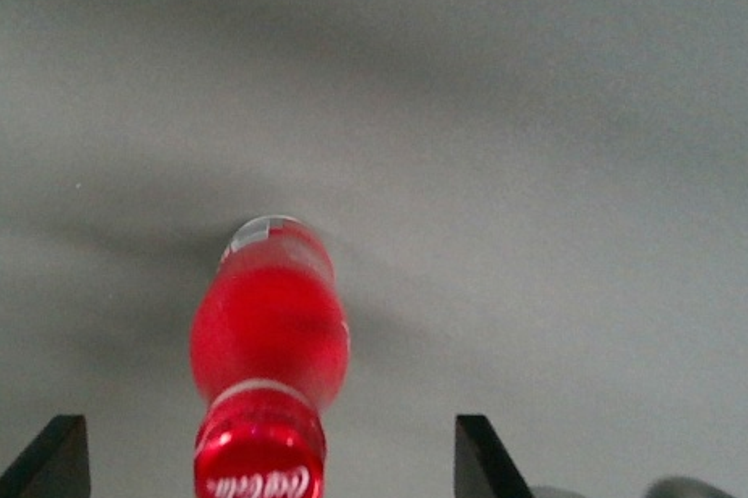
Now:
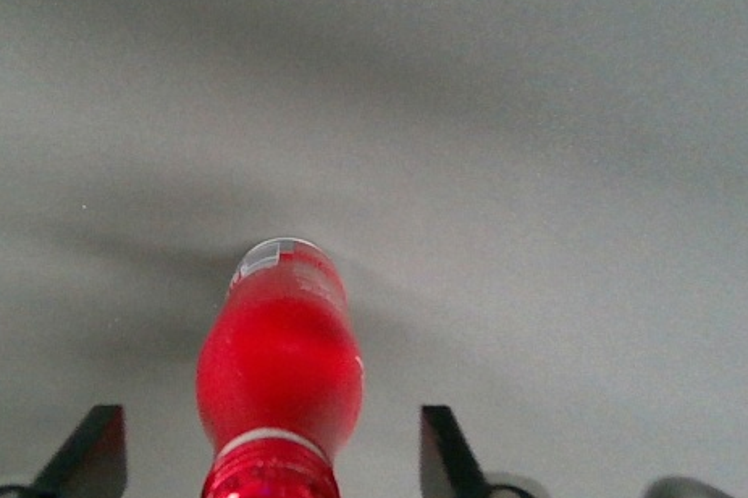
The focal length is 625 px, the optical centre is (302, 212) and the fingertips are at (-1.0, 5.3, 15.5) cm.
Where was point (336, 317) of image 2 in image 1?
[323, 285]
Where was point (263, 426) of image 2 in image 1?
[254, 377]
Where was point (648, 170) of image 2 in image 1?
[625, 148]
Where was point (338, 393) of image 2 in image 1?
[325, 353]
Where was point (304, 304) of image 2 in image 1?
[293, 273]
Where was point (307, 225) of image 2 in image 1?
[296, 204]
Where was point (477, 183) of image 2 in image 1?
[460, 162]
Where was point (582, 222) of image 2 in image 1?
[561, 200]
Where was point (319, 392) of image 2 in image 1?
[306, 350]
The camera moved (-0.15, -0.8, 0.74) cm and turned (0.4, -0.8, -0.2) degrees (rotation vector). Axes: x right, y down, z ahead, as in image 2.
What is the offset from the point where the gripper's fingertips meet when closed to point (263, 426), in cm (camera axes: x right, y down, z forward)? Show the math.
In image 1: (254, 377)
Lens distortion: small
Without the rotation = (254, 377) rotated by (-0.4, 0.8, 0.2) degrees = (262, 381)
Parallax in y = 381 - 426 = -45 px
Pixels from centre = 381 - 212 = 169 px
Depth = (focal length × move down - pixels from centre × move ahead) / parallax = (625 × (-0.8) - 169 × 0.74) / (-45) = (-500 - 125.06) / (-45) = -625.06 / (-45) = 13.9 cm
Right of the camera = (x - centre x) × depth / focal length = (263 - 302) × 13.9 / 625 = -0.9 cm
Down from the camera = (y - centre y) × depth / focal length = (426 - 212) × 13.9 / 625 = 4.8 cm
From the fingertips = (right, down, depth) - fingertips = (-0.9, 4.8, 13.9) - (-1.0, 5.3, 15.5) = (0.1, -0.5, -1.6) cm
Between the fingers? yes
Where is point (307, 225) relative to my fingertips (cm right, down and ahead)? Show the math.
In image 1: (296, 204)
Lens distortion: small
Without the rotation = (296, 204) rotated by (-0.4, 0.8, 0.2) degrees = (305, 208)
Parallax in y = 208 - 225 = -17 px
Pixels from centre = 208 - 212 = -4 px
Depth = (focal length × move down - pixels from centre × move ahead) / parallax = (625 × (-0.8) - (-4) × 0.74) / (-17) = (-500 - (-2.96)) / (-17) = -497.04 / (-17) = 29.2 cm
Right of the camera = (x - centre x) × depth / focal length = (307 - 302) × 29.2 / 625 = 0.2 cm
Down from the camera = (y - centre y) × depth / focal length = (225 - 212) × 29.2 / 625 = 0.6 cm
From the fingertips = (right, down, depth) - fingertips = (0.2, 0.6, 29.2) - (-1.0, 5.3, 15.5) = (1.2, -4.7, 13.7) cm
Between the fingers? no
